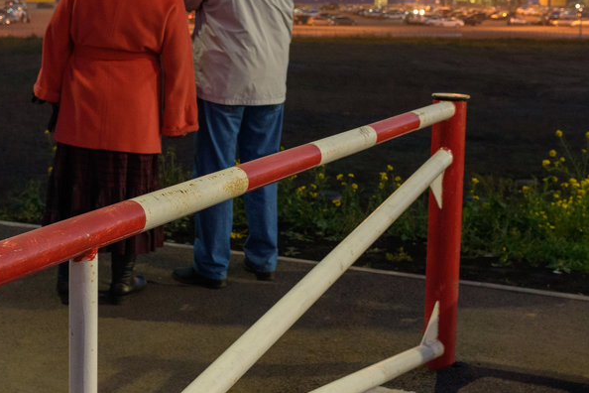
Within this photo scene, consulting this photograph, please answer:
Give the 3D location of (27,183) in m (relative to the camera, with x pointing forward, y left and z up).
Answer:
(11.10, 2.69, 0.13)

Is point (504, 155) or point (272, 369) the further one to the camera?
point (504, 155)

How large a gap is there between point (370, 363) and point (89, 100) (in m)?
1.72

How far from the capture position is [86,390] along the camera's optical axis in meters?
2.04

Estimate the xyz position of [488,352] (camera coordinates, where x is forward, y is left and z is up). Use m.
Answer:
(4.65, -0.79, -0.64)

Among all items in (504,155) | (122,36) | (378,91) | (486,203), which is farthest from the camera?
(378,91)

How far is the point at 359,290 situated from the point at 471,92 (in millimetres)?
20564

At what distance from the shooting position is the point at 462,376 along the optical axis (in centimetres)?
429

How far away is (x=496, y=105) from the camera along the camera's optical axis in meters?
22.4

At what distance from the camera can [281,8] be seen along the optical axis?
572 cm

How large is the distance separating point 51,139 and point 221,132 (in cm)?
1047

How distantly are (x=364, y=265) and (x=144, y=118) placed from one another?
2039 millimetres

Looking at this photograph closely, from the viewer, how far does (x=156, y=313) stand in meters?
5.15

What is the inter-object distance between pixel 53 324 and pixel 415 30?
65805mm

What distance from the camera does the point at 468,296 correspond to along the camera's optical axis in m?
5.60

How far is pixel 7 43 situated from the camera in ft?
143

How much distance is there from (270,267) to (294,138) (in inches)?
402

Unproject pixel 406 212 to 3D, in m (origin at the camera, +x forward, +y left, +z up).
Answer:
(7.41, -0.74, -0.11)

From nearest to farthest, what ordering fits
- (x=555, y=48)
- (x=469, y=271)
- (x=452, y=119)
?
1. (x=452, y=119)
2. (x=469, y=271)
3. (x=555, y=48)

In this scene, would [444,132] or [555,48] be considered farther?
[555,48]

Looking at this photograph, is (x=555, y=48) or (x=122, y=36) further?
(x=555, y=48)

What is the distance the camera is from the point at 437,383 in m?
4.19

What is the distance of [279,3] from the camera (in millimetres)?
5689
